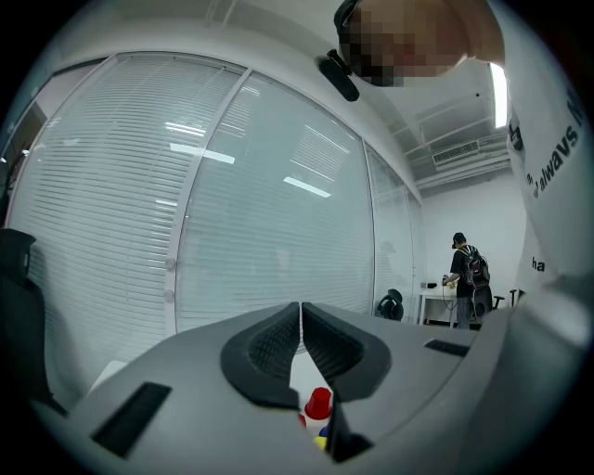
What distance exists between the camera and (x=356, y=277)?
78.0 cm

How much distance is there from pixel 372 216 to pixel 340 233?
405mm

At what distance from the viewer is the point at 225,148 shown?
1.533 feet

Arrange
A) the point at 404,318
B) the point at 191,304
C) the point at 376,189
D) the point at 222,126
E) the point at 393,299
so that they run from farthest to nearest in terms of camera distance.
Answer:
the point at 404,318 > the point at 376,189 > the point at 393,299 > the point at 222,126 > the point at 191,304

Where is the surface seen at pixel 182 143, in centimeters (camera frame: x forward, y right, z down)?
(36.9, -42.8, -34.0)

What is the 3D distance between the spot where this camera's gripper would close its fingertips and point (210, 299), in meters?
0.433

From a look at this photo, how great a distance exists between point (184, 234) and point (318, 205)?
0.581 metres

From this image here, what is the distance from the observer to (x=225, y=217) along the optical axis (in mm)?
448

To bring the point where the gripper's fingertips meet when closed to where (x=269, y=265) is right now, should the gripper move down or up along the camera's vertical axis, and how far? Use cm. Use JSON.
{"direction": "down", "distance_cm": 6.3}

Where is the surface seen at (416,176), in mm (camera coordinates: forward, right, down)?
(2314, 2502, -1245)

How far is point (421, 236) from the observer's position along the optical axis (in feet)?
6.285

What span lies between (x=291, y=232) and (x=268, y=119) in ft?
1.987

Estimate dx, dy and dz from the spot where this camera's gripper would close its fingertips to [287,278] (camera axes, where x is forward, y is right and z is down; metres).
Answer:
(0.437, -0.053, 0.123)

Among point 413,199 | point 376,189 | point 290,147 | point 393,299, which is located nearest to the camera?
point 290,147

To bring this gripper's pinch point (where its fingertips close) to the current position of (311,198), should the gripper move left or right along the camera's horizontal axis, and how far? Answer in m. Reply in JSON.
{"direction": "right", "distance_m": 0.056}

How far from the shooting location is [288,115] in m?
0.668

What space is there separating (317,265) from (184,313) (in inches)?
21.76

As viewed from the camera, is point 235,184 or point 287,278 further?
point 287,278

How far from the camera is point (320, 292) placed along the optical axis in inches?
24.67

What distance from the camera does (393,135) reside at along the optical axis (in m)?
1.931

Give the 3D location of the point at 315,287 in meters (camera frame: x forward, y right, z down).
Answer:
(0.614, 0.076, 0.239)

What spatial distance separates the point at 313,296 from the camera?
1.977ft

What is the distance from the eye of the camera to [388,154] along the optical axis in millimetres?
1488

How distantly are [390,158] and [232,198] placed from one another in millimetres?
1977

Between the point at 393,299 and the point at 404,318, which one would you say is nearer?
the point at 393,299

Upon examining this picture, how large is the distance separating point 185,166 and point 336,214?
0.718m

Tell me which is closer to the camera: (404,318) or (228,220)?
(228,220)
